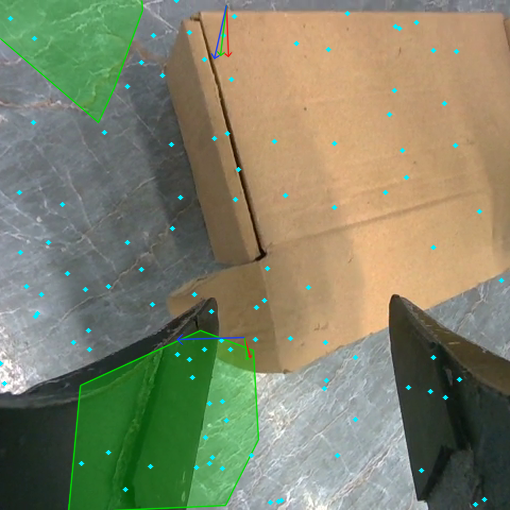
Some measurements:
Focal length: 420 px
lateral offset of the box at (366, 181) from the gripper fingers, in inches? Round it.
right 1

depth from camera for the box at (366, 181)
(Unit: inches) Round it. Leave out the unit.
7

